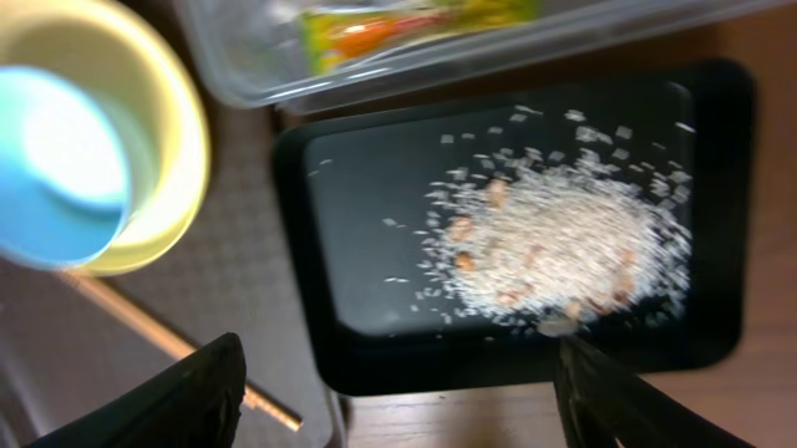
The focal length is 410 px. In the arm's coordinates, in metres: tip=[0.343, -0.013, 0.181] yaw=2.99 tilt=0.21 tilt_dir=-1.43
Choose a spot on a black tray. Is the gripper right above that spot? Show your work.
Black tray: at (389, 350)
Spot straight below the gripper: (413, 210)
Error right in the image ≈ -0.017 m
Error up in the image ≈ -0.111 m
Image right, in the arm's axes = (cos(yaw), sin(yaw)) = (cos(2.99), sin(2.99)) = (-0.989, 0.151)
Image up, in the arm's axes = (-sin(yaw), cos(yaw)) = (-0.151, -0.989)
Move = error right × image right + error up × image up = -0.017 × (-0.989, 0.151) + (-0.111) × (-0.151, -0.989) = (0.034, 0.107) m
New position = tip + move = (0.343, -0.013) + (0.034, 0.107) = (0.377, 0.094) m
Length of the move = √(0.034² + 0.107²) = 0.112 m
Lined up (within 0.02 m)? 0.112 ≥ 0.02, so no
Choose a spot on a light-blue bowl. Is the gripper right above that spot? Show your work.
Light-blue bowl: at (65, 162)
Spot straight below the gripper: (413, 210)
Error right in the image ≈ -0.250 m
Error up in the image ≈ 0.032 m
Image right, in the arm's axes = (cos(yaw), sin(yaw)) = (cos(2.99), sin(2.99)) = (-0.989, 0.151)
Image up, in the arm's axes = (-sin(yaw), cos(yaw)) = (-0.151, -0.989)
Move = error right × image right + error up × image up = -0.250 × (-0.989, 0.151) + 0.032 × (-0.151, -0.989) = (0.242, -0.069) m
New position = tip + move = (0.343, -0.013) + (0.242, -0.069) = (0.585, -0.082) m
Length of the move = √(0.242² + (-0.069)²) = 0.252 m
Lined up (within 0.02 m)? 0.252 ≥ 0.02, so no
